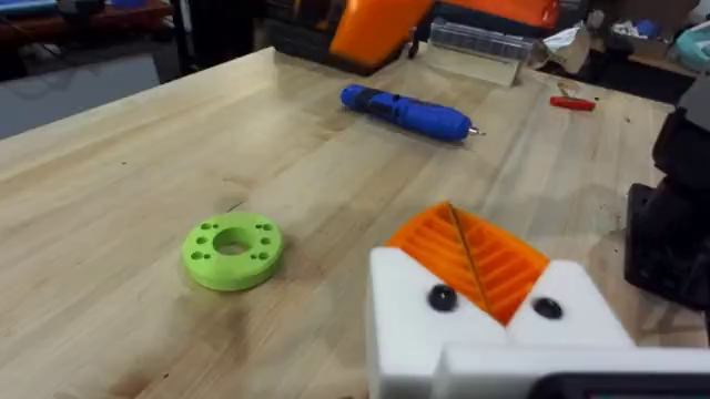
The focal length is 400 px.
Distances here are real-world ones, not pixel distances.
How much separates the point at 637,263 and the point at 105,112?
692 millimetres

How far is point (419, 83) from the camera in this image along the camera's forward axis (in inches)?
30.35

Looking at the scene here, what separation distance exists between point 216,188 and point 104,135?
199 mm

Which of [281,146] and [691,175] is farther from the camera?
[281,146]

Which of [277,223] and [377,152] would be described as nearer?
[277,223]

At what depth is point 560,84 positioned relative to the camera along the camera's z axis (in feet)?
2.710

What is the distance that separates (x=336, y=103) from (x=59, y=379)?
1.700ft

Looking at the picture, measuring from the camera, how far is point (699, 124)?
33.2 centimetres

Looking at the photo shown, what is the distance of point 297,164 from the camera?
1.698 feet

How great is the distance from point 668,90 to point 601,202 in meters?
1.274

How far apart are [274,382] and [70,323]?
169mm

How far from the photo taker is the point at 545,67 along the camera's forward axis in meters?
1.456

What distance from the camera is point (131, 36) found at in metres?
1.431

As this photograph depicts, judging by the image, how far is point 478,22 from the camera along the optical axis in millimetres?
780

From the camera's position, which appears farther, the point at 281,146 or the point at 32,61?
the point at 32,61

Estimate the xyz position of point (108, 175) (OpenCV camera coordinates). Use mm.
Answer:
(-281, -32, 465)

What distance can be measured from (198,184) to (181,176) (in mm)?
26

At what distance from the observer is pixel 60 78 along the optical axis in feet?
4.196

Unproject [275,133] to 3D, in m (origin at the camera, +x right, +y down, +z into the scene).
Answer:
(-0.108, -0.100, 0.575)

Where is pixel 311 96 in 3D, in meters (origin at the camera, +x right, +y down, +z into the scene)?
(-0.069, -0.180, 0.683)

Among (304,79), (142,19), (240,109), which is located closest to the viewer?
(240,109)

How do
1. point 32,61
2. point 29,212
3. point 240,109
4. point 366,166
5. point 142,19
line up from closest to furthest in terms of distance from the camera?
point 29,212 < point 366,166 < point 240,109 < point 32,61 < point 142,19

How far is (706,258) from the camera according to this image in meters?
0.398
